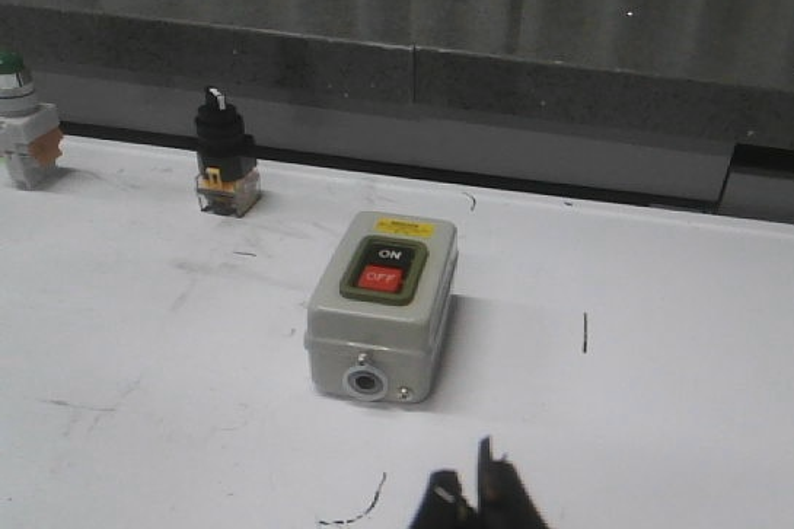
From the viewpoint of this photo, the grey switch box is 316 mm away.
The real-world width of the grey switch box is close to 65 mm.
